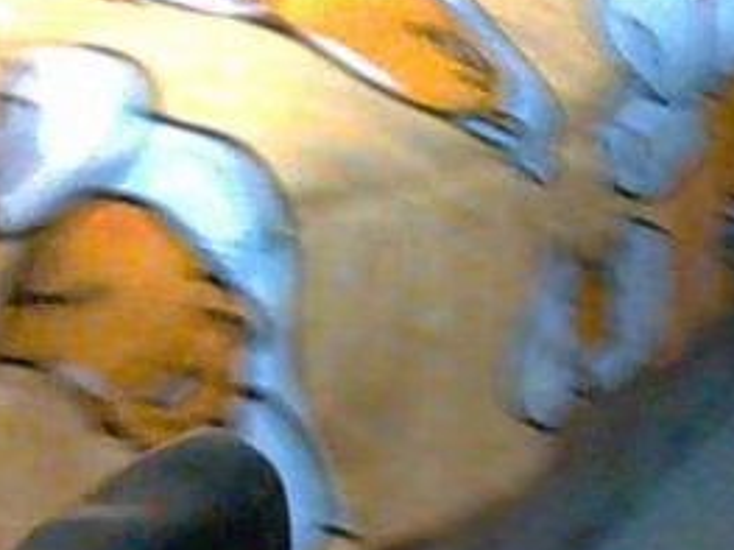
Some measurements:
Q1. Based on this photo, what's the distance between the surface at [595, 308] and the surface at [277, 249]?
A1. 30.0 centimetres or so.

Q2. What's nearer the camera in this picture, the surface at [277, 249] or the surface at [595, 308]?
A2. Should be the surface at [277, 249].

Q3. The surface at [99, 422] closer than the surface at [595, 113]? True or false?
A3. true

